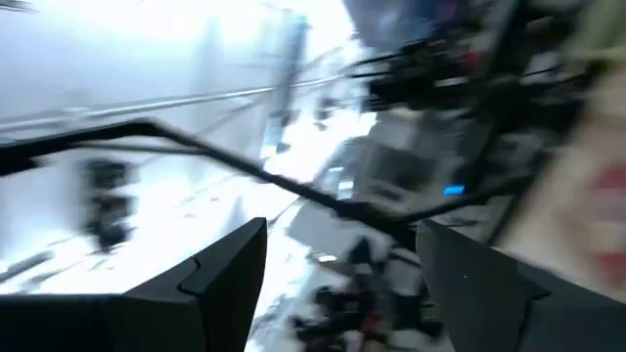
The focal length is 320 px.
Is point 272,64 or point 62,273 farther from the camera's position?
point 272,64

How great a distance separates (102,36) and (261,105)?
1.198 m

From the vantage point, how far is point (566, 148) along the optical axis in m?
0.615

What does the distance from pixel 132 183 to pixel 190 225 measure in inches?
25.48

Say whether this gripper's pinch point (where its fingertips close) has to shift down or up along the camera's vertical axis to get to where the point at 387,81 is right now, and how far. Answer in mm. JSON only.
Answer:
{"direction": "up", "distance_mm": 181}

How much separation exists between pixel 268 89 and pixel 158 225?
1.246 meters

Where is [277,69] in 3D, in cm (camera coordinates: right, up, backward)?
(-27.3, 80.9, -238.0)

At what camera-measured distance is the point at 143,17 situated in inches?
56.45

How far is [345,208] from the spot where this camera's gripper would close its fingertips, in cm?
71.6

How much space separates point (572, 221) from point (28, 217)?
202.3cm

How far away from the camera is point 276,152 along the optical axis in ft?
9.358

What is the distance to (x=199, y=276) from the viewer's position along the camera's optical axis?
66 mm

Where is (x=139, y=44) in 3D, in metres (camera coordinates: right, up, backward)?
(-0.813, 0.623, -1.473)

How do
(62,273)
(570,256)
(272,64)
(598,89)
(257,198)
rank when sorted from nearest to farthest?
(570,256) < (598,89) < (62,273) < (272,64) < (257,198)

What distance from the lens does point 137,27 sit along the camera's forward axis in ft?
4.710

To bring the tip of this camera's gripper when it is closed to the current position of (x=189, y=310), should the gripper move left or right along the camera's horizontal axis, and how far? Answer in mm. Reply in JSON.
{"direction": "left", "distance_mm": 32}

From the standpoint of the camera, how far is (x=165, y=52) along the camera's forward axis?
5.248ft

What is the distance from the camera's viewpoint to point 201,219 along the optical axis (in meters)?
2.521

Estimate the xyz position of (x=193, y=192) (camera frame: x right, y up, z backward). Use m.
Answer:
(-0.882, -0.103, -2.326)

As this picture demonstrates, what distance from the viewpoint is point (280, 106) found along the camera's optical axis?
2638 millimetres

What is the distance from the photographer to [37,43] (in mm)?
1167

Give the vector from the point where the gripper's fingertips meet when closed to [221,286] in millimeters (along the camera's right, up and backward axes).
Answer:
(-30, -5, 42)

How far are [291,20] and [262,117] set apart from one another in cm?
73.7

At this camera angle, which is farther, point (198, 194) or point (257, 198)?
point (257, 198)

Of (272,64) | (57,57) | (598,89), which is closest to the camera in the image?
(598,89)

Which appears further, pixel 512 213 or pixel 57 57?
pixel 57 57

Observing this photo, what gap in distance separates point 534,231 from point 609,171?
0.688 feet
